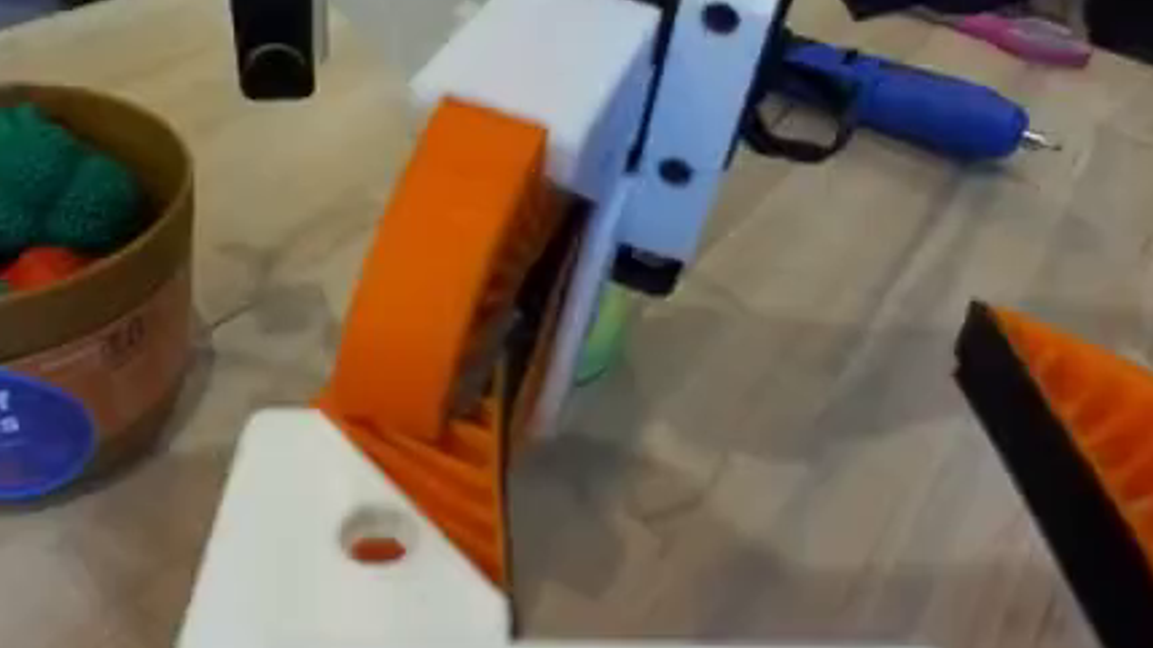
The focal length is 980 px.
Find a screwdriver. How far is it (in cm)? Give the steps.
Position in the image: (933, 111)
Edges: (906, 140), (929, 72)
Size in pixels = sqrt((929 - 906)^2 + (140 - 72)^2) = 72 px
Actual size: about 4.5 cm
Distance = focal length * actual size / size in pixels = 980 * 4.5 / 72 = 61.2 cm
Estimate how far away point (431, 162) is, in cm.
14.5
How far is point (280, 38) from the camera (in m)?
0.32
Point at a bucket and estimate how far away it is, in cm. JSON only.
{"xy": [9, 393], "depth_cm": 29.6}
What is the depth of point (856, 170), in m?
0.61
